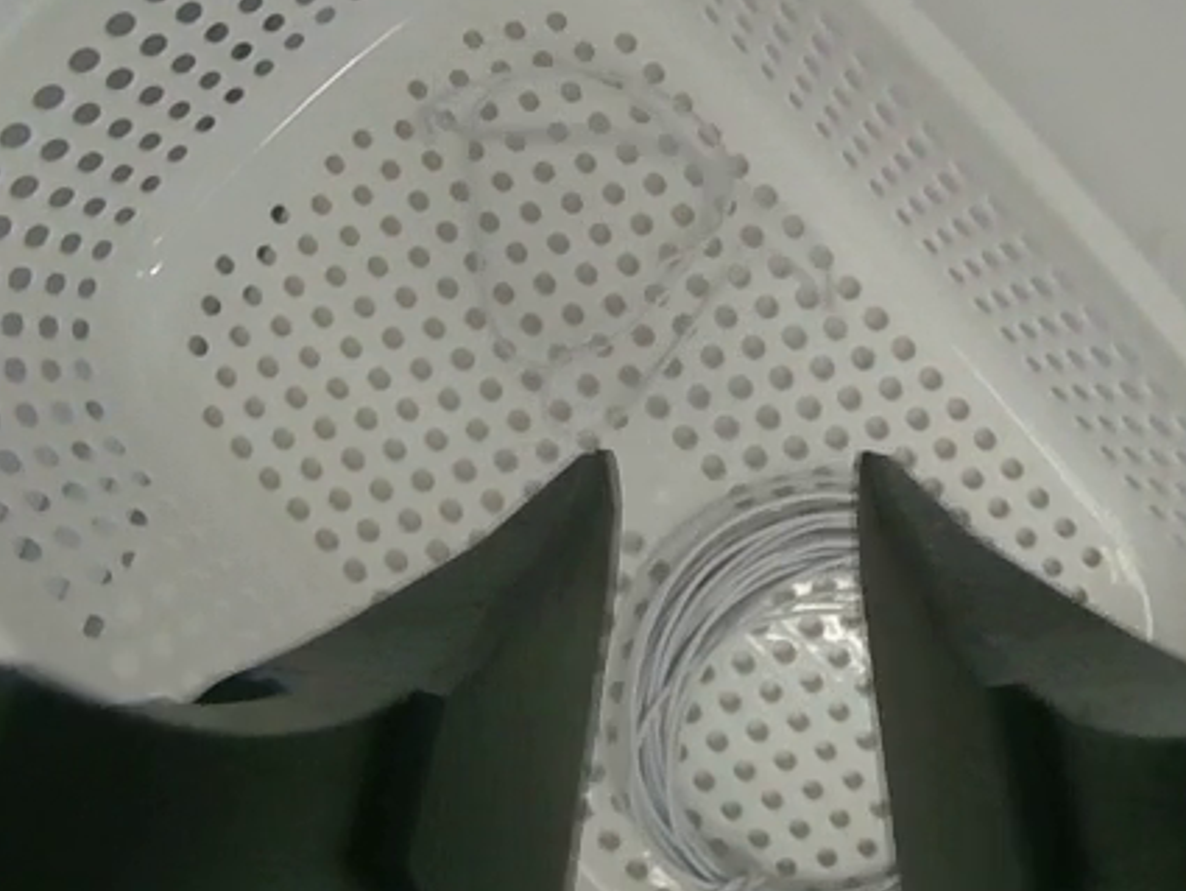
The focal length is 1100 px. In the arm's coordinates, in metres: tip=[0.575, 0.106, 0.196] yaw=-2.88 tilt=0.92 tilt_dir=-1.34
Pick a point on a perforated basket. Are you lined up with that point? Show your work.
Perforated basket: pixel (453, 127)
Where the gripper would land, going straight down: (716, 432)
Offset right in the picture: about -0.076 m
Offset up in the picture: about 0.088 m
Picture right, in the arm's axes = (cos(yaw), sin(yaw)) = (cos(-2.88), sin(-2.88)) = (-0.966, -0.259)
Picture up, in the arm's axes = (-sin(yaw), cos(yaw)) = (0.259, -0.966)
Move = offset right * picture right + offset up * picture up = -0.076 * (-0.966, -0.259) + 0.088 * (0.259, -0.966) = (0.096, -0.065) m
Goal = tip + move = (0.575, 0.106) + (0.096, -0.065) = (0.671, 0.041) m
Distance to move = sqrt(0.096^2 + (-0.065)^2) = 0.116 m
Lined up (within 0.02 m)? 0.116 >= 0.02, so no
